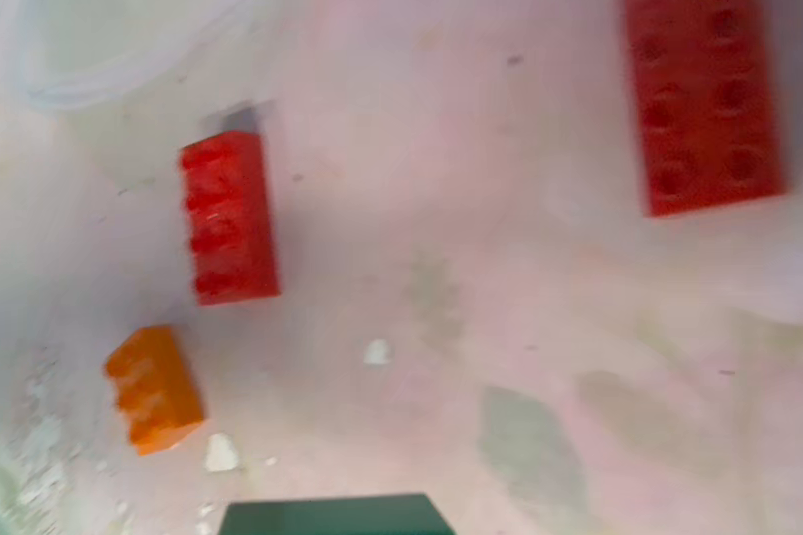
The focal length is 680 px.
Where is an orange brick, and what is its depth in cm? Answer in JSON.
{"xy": [158, 401], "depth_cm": 30.8}
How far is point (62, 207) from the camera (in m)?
0.382
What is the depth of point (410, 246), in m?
0.247
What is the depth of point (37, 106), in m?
0.392
